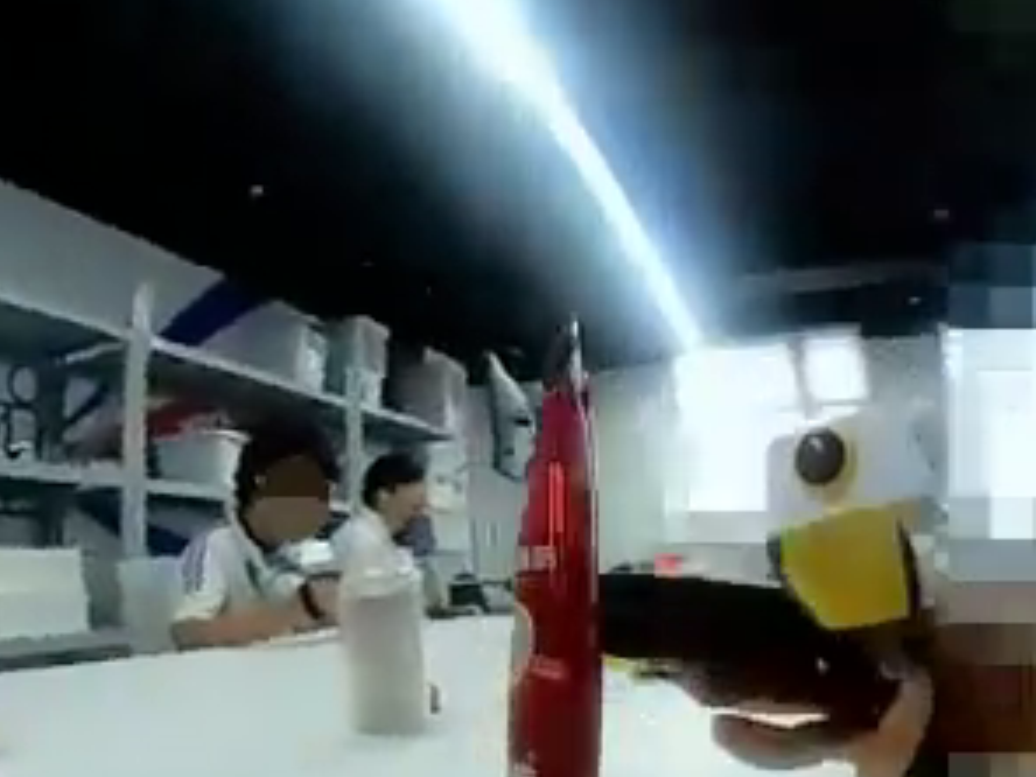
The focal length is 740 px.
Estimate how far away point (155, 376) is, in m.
2.911
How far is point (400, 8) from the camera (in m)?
2.110
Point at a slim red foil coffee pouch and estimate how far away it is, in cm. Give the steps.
Location: (554, 579)
Opposite edges: (512, 743), (600, 743)
Size in the image = 600 - 512 = 88 px
True size ≈ 1.2 cm
Distance = focal length × true size / size in the image = 740 × 1.2 / 88 = 10.1 cm
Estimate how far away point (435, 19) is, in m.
2.193
